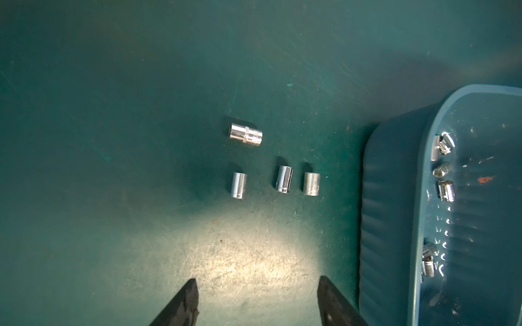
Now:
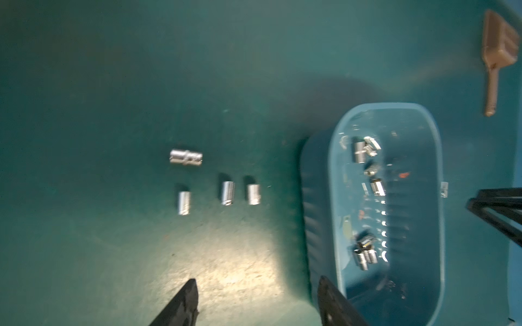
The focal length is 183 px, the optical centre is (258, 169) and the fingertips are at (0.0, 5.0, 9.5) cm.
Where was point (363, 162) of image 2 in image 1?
[434, 160]
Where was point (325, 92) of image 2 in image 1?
[401, 71]
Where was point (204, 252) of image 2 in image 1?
[252, 242]
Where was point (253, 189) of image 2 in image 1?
[312, 178]
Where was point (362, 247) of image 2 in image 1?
[422, 257]
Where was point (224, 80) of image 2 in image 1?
[293, 48]
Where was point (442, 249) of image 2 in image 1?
out of view
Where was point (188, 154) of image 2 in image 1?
[249, 131]
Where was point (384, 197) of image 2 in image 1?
[450, 203]
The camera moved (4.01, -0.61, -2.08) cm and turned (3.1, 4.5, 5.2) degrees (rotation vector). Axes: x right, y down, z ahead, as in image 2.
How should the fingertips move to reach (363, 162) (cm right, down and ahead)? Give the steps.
In image 1: (434, 160)
Lens distortion: small
Corrected for the turn = (434, 160) rotated by (-3.1, -4.5, -5.2) degrees = (407, 156)
Shift in x = 407 − 363 = 44 px
Pixels from centre = 407 − 258 = 149 px
Depth = (focal length × move right − pixels from centre × move ahead) ÷ shift = (183 × 4.01 − 149 × (-2.08)) ÷ 44 = (733.83 − (-309.92)) ÷ 44 = 1043.75 ÷ 44 = 23.7 cm
Right of the camera = (x − centre x) × depth ÷ focal length = (363 − 258) × 23.7 ÷ 183 = 13.6 cm
Down from the camera = (y − centre y) × depth ÷ focal length = (162 − 169) × 23.7 ÷ 183 = -0.9 cm
From the fingertips = (right, down, depth) − fingertips = (13.6, -0.9, 23.7) − (0.0, 5.0, 9.5) = (13.6, -5.9, 14.2) cm
Is that point where the fingertips would close? no
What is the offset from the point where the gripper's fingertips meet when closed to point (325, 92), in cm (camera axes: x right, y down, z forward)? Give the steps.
In image 1: (401, 71)
Lens distortion: small
Corrected for the turn = (401, 71) rotated by (-3.1, -4.5, -5.2) degrees = (368, 77)
Shift in x = 368 − 325 = 43 px
Pixels from centre = 368 − 258 = 110 px
Depth = (focal length × move right − pixels from centre × move ahead) ÷ shift = (183 × 4.01 − 110 × (-2.08)) ÷ 43 = (733.83 − (-228.8)) ÷ 43 = 962.63 ÷ 43 = 22.4 cm
Right of the camera ≈ 8.2 cm
Down from the camera ≈ -8.8 cm
From the fingertips = (right, down, depth) − fingertips = (8.2, -8.8, 22.4) − (0.0, 5.0, 9.5) = (8.2, -13.8, 12.9) cm
Is that point where the fingertips would close? no
